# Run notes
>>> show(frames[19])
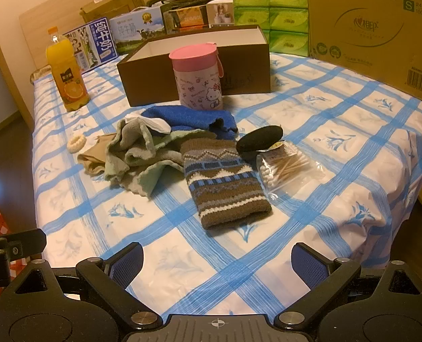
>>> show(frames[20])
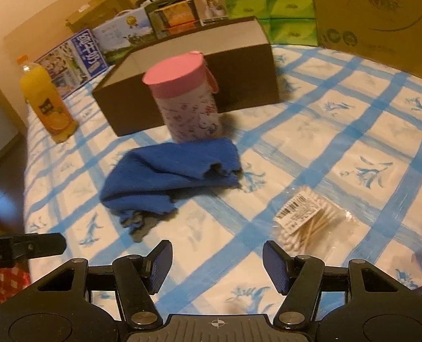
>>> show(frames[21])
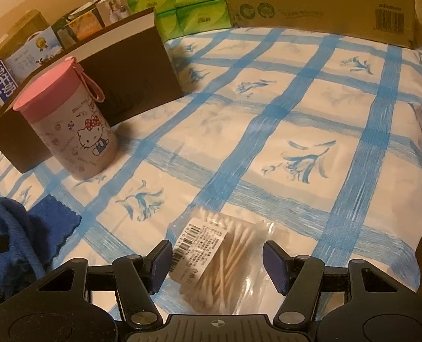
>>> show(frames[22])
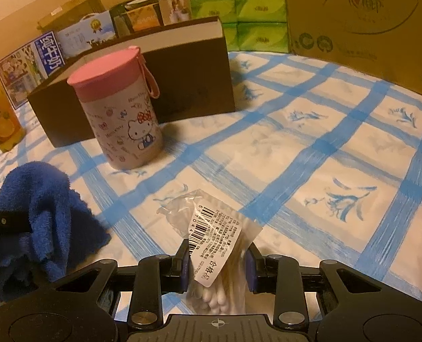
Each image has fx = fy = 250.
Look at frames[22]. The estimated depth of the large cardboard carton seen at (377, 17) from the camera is 31.9 centimeters.
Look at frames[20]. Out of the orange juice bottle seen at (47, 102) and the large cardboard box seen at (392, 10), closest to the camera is the large cardboard box.
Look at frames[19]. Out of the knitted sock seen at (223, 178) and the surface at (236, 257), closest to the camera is the surface at (236, 257).
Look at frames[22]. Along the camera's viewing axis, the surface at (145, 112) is 29.5 centimeters out.
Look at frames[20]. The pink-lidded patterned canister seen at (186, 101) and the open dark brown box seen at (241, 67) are 12.1 centimeters apart.
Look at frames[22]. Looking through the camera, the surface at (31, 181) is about 18.7 centimeters away.
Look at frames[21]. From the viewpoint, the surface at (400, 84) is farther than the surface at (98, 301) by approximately 8.1 centimeters.
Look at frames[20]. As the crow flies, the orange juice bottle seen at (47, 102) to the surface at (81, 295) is 65.0 centimeters.
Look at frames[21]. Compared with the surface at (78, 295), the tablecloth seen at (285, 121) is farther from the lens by 20.0 centimeters.
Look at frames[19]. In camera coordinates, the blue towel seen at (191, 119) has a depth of 39.9 centimeters.
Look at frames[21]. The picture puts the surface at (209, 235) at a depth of 16.9 centimeters.
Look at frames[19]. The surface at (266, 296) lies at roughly 22.1 centimeters from the camera.
